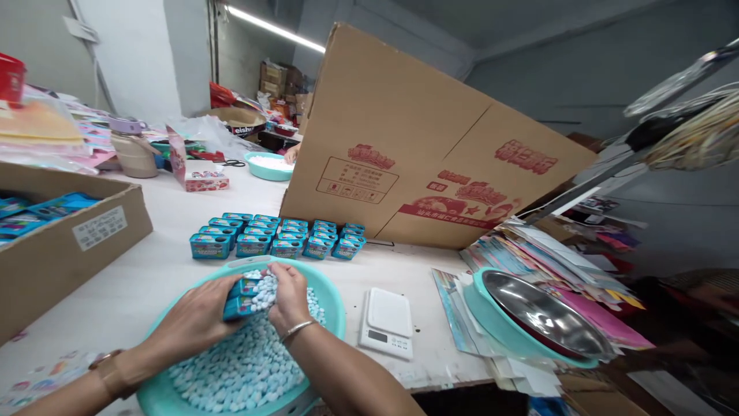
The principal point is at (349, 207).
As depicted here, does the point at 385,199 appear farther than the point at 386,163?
Yes

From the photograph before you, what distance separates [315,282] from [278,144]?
3.498 m

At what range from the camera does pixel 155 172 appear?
73.5cm

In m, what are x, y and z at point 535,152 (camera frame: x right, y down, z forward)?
(0.598, -0.236, 0.578)

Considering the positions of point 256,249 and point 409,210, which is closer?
point 256,249

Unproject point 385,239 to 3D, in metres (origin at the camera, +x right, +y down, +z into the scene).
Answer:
(0.170, 0.199, 0.842)

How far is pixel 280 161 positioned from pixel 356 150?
787 millimetres

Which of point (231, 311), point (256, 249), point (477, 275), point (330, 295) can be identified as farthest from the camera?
point (477, 275)

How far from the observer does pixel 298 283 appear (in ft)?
1.026

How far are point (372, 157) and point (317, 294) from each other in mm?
513

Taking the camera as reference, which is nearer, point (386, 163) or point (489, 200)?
point (386, 163)

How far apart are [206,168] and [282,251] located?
2.177 ft

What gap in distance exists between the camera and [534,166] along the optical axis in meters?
0.613

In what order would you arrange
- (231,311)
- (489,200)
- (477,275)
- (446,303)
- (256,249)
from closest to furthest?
(231,311) → (256,249) → (477,275) → (446,303) → (489,200)

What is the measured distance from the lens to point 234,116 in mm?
1689

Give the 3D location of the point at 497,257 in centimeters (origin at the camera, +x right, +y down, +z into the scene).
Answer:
(66.3, 29.8, 80.7)

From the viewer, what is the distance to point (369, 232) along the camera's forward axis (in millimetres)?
784

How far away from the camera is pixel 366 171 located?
0.562m

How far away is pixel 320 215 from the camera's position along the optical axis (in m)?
0.688

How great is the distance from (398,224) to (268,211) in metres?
0.589

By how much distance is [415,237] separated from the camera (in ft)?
2.725

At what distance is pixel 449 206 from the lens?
2.351ft

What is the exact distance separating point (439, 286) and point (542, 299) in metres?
0.308
